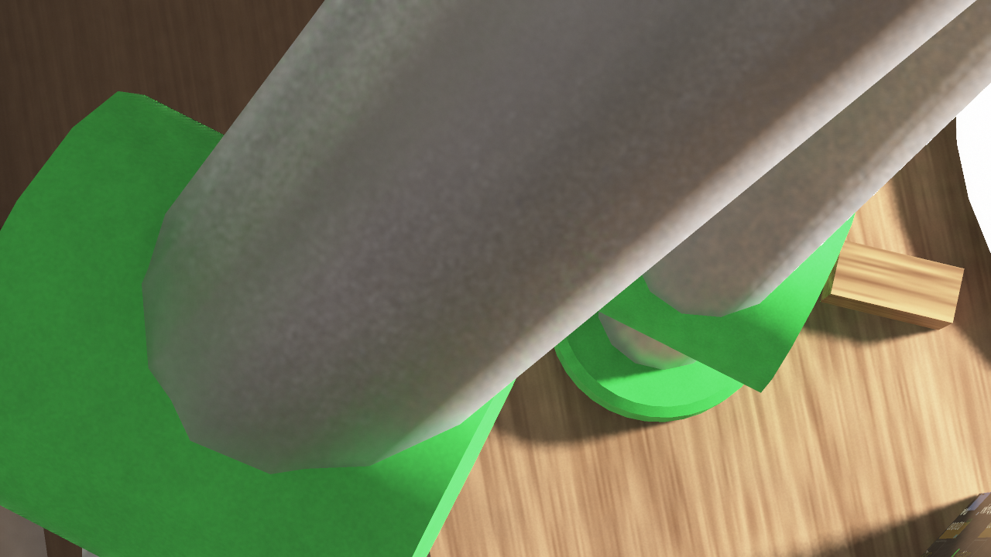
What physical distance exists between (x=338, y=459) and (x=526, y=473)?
53.3 centimetres

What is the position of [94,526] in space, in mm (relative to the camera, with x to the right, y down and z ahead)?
(-60, 37, 294)

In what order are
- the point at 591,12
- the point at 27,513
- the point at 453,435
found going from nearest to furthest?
1. the point at 591,12
2. the point at 453,435
3. the point at 27,513

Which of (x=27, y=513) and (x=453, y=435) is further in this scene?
(x=27, y=513)

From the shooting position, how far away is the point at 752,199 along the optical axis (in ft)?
1.406

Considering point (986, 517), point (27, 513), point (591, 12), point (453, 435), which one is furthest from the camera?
point (986, 517)

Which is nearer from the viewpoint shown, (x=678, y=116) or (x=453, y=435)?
(x=678, y=116)

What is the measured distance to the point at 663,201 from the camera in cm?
21.6

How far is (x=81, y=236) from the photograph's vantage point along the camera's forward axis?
11.16 inches

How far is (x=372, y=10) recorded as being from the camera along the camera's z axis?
8.75 inches

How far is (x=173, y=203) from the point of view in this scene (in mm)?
289

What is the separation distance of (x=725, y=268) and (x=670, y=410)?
0.267m

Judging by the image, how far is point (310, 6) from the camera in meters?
1.529

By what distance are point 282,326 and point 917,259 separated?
1.883 feet

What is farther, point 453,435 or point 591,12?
point 453,435

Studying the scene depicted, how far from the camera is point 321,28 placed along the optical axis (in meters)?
0.238

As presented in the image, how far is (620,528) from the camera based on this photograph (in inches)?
31.60

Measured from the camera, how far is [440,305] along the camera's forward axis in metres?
0.237

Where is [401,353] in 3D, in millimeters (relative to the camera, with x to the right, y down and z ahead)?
(-12, 9, 247)

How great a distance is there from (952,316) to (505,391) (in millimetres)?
500

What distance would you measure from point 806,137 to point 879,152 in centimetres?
15.5

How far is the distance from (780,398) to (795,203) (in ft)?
1.311

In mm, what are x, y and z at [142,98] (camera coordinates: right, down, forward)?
(-56, -29, 313)
